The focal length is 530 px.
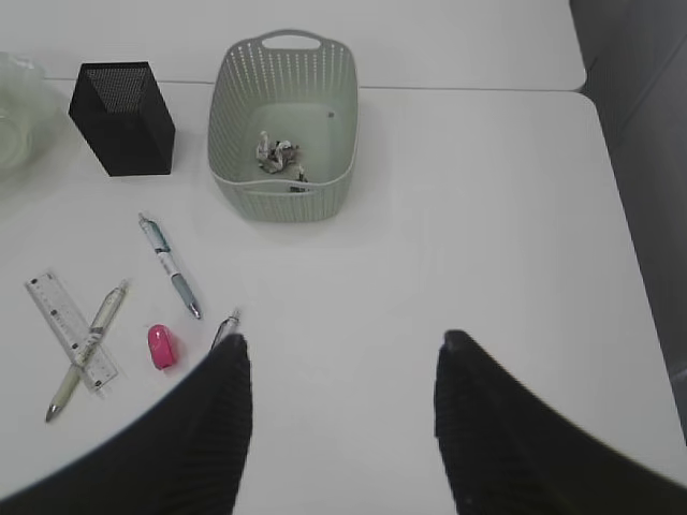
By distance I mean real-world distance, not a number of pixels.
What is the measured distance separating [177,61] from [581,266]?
57.4 centimetres

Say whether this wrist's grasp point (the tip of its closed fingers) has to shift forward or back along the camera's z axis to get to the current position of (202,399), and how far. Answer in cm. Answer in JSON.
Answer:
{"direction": "back", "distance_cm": 3.4}

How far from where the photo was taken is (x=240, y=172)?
2.062 feet

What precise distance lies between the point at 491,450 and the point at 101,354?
519mm

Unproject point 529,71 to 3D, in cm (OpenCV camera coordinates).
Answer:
(24.8, -22.3, 71.3)

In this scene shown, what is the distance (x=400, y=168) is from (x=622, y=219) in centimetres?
25.6

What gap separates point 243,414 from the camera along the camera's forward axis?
109 millimetres

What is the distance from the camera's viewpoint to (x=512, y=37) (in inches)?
29.33

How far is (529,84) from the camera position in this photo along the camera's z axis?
2.303ft

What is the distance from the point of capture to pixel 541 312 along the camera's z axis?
0.546 metres

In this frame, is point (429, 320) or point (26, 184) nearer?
point (429, 320)

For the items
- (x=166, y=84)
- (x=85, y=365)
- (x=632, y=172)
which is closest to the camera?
(x=85, y=365)

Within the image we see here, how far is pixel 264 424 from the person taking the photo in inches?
19.50

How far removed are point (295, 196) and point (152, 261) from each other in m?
0.180

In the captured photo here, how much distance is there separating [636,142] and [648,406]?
46.3cm

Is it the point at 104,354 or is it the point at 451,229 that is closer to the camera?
the point at 104,354

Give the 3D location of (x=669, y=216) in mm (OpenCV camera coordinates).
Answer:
(434, -28, 712)

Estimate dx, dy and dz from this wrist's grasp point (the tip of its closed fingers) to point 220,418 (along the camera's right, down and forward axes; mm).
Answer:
(-21, 7, -28)

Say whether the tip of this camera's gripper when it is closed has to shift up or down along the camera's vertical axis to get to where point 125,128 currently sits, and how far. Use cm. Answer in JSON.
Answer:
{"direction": "up", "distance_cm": 14.0}

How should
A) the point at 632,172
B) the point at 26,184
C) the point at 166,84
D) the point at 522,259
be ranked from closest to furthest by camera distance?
1. the point at 522,259
2. the point at 26,184
3. the point at 166,84
4. the point at 632,172

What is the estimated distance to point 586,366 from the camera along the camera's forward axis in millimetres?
519

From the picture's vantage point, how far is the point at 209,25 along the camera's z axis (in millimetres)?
758

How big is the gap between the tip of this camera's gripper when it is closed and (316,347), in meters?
0.419

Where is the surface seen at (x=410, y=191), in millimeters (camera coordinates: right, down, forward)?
(77, -54, 620)

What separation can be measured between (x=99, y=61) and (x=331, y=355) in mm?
519

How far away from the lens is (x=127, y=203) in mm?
614

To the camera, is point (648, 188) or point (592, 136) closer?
point (592, 136)
